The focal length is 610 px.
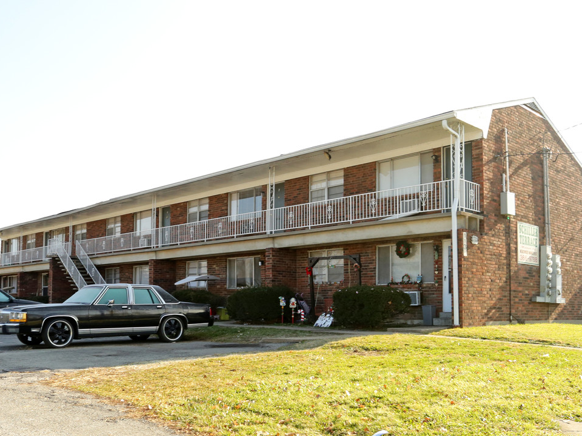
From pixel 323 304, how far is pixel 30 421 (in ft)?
48.5

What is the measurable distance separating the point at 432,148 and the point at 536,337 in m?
6.83

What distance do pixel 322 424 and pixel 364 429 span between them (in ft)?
1.40

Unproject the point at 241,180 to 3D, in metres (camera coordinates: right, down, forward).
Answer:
(-1.93, -1.45, 23.82)

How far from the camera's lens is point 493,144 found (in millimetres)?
17377

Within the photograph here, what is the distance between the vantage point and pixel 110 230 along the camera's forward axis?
3219cm

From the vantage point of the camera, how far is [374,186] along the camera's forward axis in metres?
19.1

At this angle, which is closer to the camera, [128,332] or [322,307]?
[128,332]

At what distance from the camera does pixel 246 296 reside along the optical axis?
62.0 feet

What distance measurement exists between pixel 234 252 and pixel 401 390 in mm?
16476

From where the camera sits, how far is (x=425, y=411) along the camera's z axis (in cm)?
586

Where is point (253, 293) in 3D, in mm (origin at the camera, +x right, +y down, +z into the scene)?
(-1147, 2321, 18809)

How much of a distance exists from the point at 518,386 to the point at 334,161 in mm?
13856

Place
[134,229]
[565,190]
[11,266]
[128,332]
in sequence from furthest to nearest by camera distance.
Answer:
[11,266] > [134,229] > [565,190] > [128,332]

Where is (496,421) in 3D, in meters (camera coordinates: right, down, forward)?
(1.85, 1.83, 5.50)

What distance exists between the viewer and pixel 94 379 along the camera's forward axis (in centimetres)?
830

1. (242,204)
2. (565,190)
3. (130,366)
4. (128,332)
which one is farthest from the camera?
(242,204)

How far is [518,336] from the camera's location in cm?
1289

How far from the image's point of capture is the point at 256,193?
939 inches

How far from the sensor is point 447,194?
1633cm

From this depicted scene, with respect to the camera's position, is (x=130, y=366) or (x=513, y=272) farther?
(x=513, y=272)

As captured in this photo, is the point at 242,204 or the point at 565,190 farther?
the point at 242,204

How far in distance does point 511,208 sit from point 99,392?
13.2m
